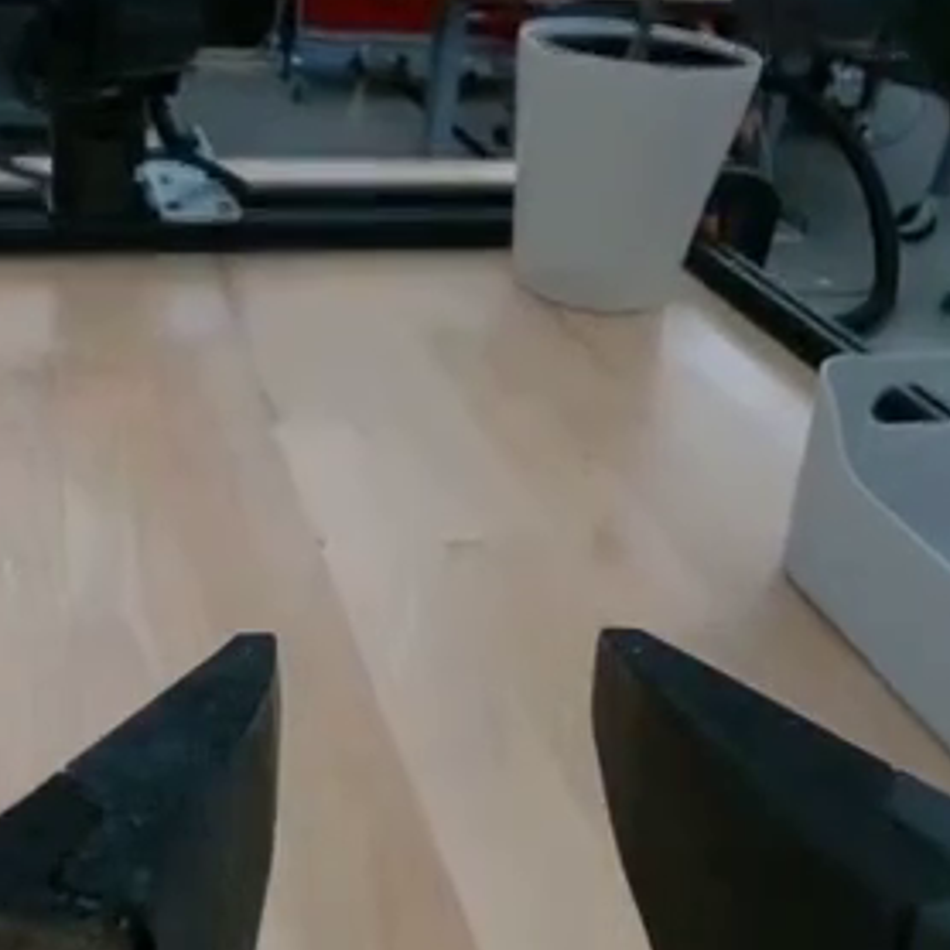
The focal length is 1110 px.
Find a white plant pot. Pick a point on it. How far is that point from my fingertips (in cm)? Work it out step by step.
Where the fingertips would meet: at (436, 680), depth ≈ 10.9 cm
White plant pot: at (630, 124), depth ≈ 56.7 cm
Ahead = object depth - fingertip depth = 56.7 - 10.9 = 45.8 cm
Right of the fingertips ≈ 14.4 cm
Down from the fingertips ≈ -20.6 cm
Distance = sqrt(ahead^2 + right^2 + down^2) = sqrt(45.8^2 + 14.4^2 + (-20.6)^2) = 52.2 cm
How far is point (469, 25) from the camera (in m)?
3.314
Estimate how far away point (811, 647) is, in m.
0.396
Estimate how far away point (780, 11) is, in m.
0.316
